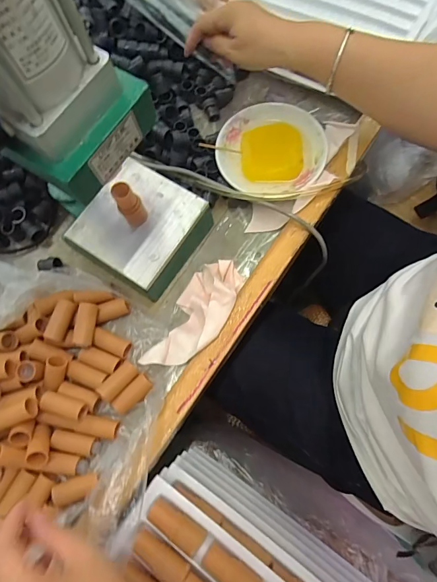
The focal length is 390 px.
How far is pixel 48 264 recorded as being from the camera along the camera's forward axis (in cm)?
46.9

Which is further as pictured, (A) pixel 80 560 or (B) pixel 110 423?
(B) pixel 110 423

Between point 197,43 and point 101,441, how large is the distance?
0.477 metres

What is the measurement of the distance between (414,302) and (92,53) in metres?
0.308

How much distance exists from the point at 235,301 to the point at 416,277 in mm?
183

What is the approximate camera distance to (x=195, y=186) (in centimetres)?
48.3

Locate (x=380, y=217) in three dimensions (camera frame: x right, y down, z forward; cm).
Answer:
(25.7, -11.7, 61.1)

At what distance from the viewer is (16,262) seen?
0.498 m

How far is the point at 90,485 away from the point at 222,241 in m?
0.302

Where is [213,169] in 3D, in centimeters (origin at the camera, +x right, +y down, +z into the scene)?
(-0.6, -15.6, 49.5)

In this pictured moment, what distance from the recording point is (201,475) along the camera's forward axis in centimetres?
59.1

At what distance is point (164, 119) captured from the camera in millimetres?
508

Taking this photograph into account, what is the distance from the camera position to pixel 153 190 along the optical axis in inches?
17.58

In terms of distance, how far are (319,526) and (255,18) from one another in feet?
2.191

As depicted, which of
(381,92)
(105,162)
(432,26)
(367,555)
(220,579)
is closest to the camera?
(105,162)

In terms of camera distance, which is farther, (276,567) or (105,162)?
(276,567)

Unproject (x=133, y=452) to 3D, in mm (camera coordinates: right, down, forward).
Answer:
(-81, 153, 366)

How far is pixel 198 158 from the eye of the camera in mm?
493

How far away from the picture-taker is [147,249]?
430mm

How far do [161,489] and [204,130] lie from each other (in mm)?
451

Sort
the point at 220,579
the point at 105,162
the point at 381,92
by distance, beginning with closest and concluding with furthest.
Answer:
the point at 105,162 < the point at 220,579 < the point at 381,92

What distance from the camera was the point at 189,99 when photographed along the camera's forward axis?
53.1 centimetres

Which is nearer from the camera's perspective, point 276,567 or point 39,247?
point 276,567
